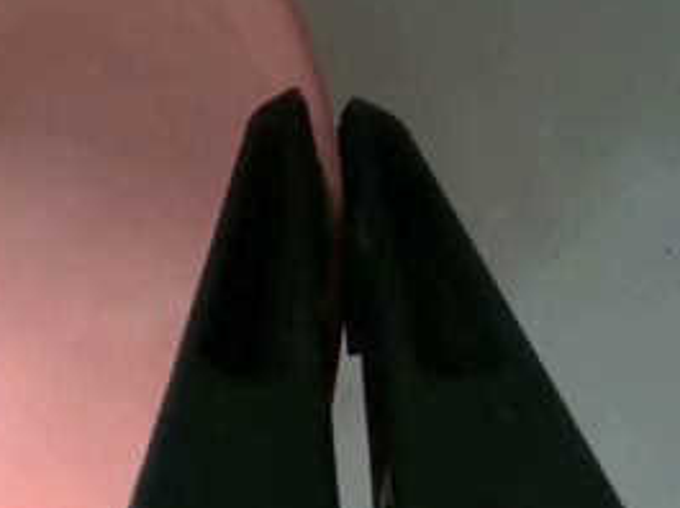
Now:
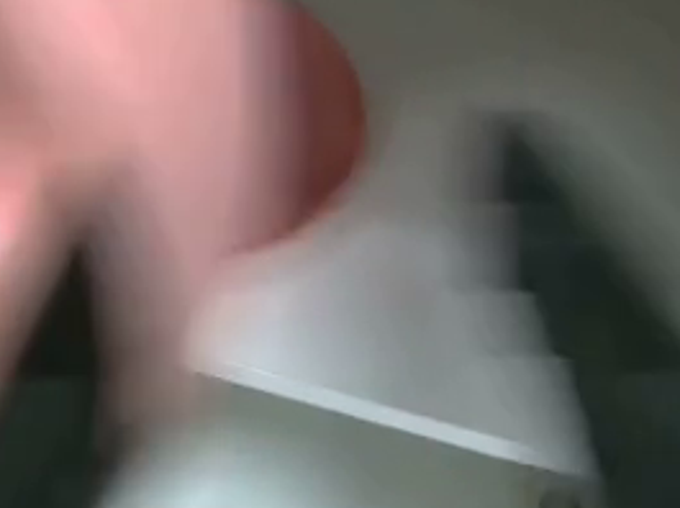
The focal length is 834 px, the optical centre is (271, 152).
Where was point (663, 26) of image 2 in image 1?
out of view
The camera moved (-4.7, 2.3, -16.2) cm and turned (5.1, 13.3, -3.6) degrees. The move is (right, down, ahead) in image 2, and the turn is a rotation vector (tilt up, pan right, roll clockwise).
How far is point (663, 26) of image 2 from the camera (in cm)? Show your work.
In image 1: out of view, so can't triangulate
Depth by eye ≈ 40.0 cm
